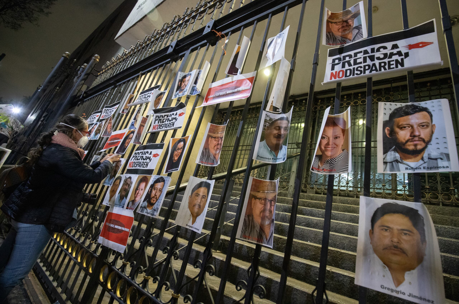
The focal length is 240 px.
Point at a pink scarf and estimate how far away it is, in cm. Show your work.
Position in the image: (66, 143)
Opposite edges: (53, 135), (84, 153)
Size in pixels = √((84 − 53)² + (153 − 135)²) = 36 px
True size ≈ 23.9 cm
Depth = focal length × true size ÷ size in pixels = 240 × 23.9 ÷ 36 = 159.3 cm
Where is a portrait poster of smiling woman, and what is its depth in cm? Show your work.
Position in the image: (333, 144)
Opposite edges: (328, 173), (338, 114)
Size in pixels = √((338 − 328)² + (173 − 114)²) = 60 px
True size ≈ 24.2 cm
Depth = focal length × true size ÷ size in pixels = 240 × 24.2 ÷ 60 = 96.8 cm
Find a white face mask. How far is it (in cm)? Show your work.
Position in the image: (81, 140)
Opposite edges: (63, 122), (86, 144)
Size in pixels = √((86 − 63)² + (144 − 122)²) = 32 px
True size ≈ 26.1 cm
Depth = focal length × true size ÷ size in pixels = 240 × 26.1 ÷ 32 = 195.8 cm
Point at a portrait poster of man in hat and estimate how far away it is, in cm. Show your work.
Position in the image: (259, 212)
Opposite edges: (255, 242), (263, 180)
Size in pixels = √((263 − 255)² + (242 − 180)²) = 63 px
True size ≈ 26.7 cm
Depth = focal length × true size ÷ size in pixels = 240 × 26.7 ÷ 63 = 101.7 cm
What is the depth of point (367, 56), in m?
1.042
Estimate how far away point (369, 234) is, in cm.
81.0
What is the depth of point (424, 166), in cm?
78.8
